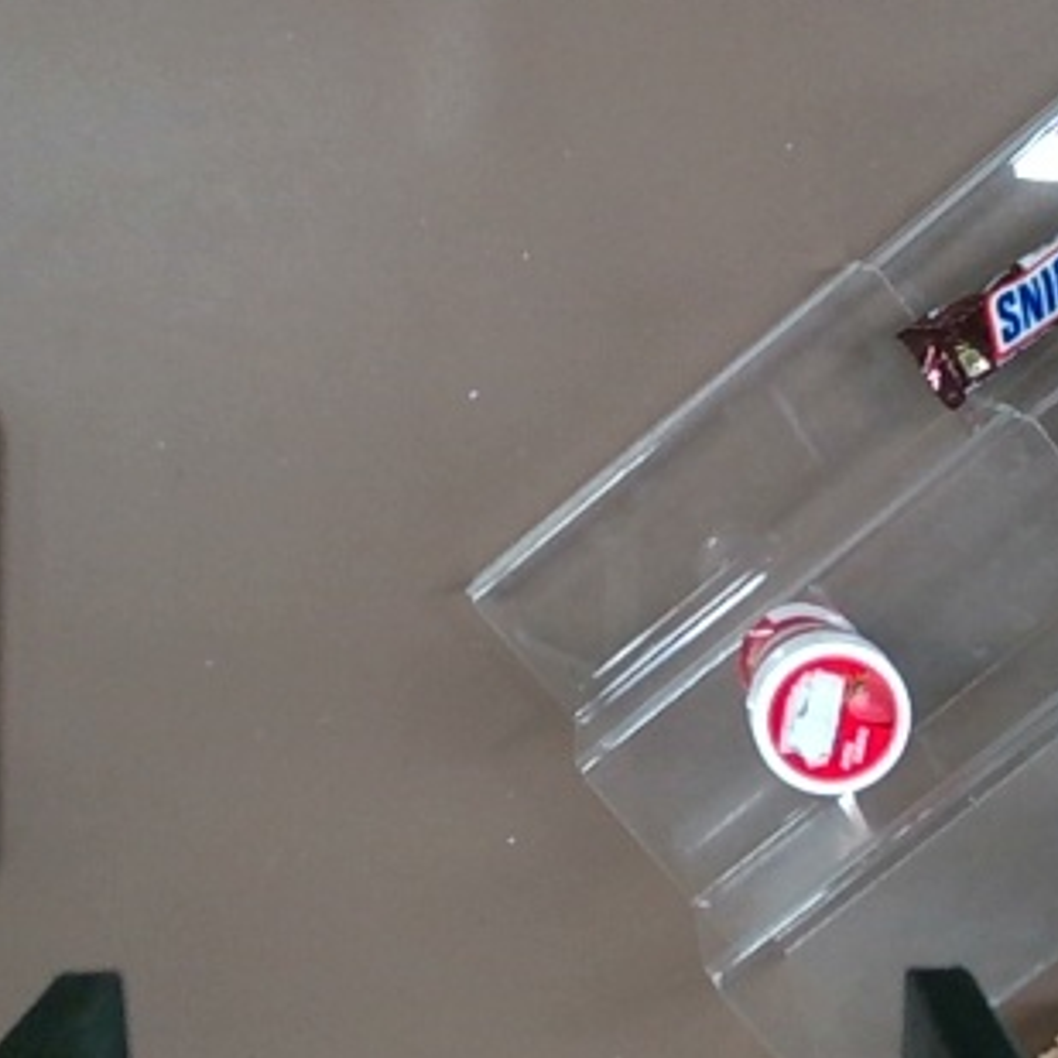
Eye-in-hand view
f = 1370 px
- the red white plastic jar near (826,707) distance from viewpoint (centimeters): 41.3
